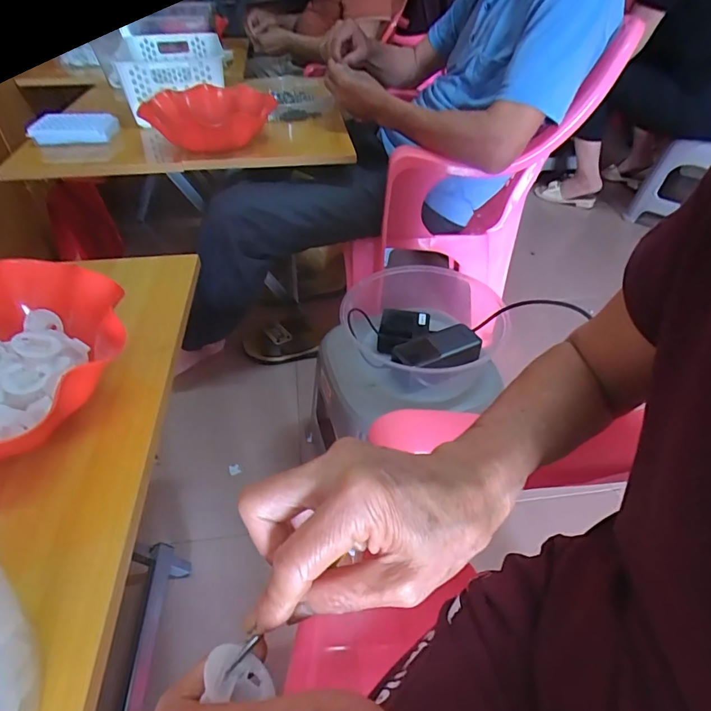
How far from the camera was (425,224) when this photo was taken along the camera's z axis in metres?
0.934

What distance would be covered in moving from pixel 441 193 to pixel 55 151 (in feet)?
2.358

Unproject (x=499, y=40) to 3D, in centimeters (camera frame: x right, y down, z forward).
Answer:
(25.8, -56.3, 79.7)

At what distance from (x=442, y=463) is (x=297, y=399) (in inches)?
31.38

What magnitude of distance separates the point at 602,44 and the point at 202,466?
1.031 m

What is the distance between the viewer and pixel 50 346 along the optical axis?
1.196 feet

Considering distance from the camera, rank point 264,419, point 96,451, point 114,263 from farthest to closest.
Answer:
point 264,419 → point 114,263 → point 96,451

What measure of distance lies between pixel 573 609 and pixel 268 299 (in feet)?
3.277

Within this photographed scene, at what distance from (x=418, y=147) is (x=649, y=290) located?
1.956ft

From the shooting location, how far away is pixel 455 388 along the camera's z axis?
651 mm

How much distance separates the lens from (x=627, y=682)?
0.228 m

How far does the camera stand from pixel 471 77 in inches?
32.74

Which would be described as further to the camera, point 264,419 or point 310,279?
point 310,279

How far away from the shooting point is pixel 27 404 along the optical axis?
1.119ft

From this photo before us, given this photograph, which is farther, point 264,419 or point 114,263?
point 264,419

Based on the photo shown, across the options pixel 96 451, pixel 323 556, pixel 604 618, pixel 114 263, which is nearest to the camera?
pixel 323 556

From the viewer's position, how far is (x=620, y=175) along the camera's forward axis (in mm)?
1910

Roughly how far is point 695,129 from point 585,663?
1.850 metres

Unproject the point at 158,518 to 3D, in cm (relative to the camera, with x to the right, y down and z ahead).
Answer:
(-36.2, 30.0, 81.7)

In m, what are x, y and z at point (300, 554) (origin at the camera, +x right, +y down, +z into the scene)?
(-0.022, 0.078, 0.175)

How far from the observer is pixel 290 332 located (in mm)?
1131

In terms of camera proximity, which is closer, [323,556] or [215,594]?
[323,556]

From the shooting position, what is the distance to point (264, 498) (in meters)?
0.189
